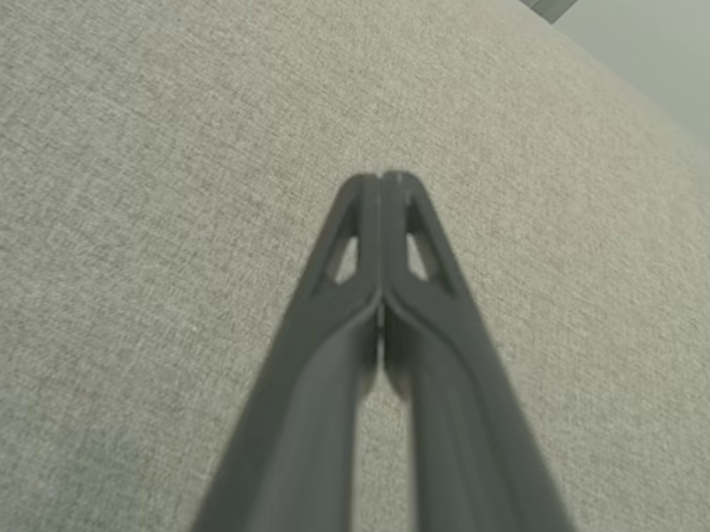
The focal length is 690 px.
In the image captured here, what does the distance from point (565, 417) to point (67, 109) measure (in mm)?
182

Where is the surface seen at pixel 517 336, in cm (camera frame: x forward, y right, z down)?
(23.9, 5.6, 2.3)

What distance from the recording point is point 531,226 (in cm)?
27.4

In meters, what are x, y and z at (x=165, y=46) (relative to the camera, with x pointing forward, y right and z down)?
(0.215, -0.061, -0.072)

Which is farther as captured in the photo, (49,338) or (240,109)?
(240,109)

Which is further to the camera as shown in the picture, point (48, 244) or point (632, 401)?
point (632, 401)

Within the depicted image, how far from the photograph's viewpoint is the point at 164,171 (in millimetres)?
194

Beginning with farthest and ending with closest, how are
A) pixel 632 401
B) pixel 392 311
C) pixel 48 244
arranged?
pixel 632 401 → pixel 48 244 → pixel 392 311

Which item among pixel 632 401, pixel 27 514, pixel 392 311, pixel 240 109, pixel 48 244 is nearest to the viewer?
pixel 392 311

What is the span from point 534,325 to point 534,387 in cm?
2.3

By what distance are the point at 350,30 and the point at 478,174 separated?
8.1cm

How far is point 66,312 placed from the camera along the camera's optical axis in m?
0.163

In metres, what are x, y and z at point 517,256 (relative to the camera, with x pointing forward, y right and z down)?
(0.260, 0.062, -0.004)

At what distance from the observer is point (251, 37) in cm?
24.0

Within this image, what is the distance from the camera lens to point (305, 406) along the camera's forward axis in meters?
0.069

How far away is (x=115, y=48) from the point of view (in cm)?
20.4

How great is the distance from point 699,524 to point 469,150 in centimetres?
15.6

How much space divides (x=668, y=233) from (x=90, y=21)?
281 mm

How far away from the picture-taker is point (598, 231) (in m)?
0.301

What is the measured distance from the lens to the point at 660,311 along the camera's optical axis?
295 mm

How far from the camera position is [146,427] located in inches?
6.42

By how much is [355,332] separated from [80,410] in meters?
0.103

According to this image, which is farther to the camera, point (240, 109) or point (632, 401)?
point (632, 401)
